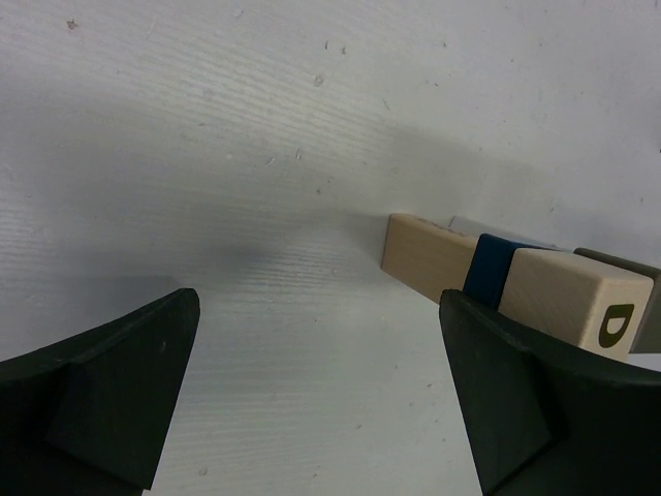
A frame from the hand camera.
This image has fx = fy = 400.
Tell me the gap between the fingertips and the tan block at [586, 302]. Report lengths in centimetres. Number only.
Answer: 8.8
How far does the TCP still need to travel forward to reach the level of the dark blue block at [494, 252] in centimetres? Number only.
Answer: 1.4
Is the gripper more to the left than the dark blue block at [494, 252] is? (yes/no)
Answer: Yes.
